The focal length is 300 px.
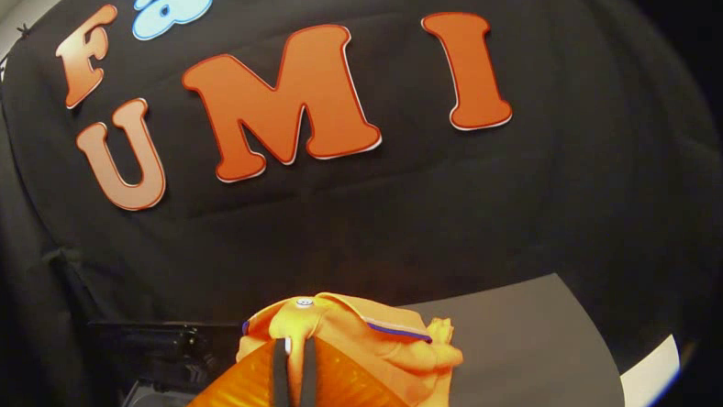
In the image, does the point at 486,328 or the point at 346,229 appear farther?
the point at 346,229

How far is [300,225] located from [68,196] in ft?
2.742

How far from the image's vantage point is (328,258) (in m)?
0.730

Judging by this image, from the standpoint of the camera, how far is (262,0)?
47.1 centimetres

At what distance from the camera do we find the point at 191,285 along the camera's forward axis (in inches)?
30.19

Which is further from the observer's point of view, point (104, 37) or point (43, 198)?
point (43, 198)

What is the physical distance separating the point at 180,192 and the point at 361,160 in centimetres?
45.9

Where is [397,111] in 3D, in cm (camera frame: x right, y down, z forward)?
(8.3, -21.9, 59.1)

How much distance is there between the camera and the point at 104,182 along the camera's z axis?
61.9 cm

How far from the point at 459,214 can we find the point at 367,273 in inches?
11.40

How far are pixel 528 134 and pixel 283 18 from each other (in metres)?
0.625

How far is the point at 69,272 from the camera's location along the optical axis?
0.603m

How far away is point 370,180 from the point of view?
649 millimetres

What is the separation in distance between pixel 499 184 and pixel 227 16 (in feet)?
2.517

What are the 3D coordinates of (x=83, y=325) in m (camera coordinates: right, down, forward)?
(-0.954, 0.512, 0.601)

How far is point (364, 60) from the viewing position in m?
0.544

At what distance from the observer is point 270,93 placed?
561 millimetres

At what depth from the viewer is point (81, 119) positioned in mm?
531

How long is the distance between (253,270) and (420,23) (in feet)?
2.688

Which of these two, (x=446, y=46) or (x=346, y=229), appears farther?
(x=346, y=229)

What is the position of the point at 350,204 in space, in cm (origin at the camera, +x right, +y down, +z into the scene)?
(-2.3, 0.3, 67.2)
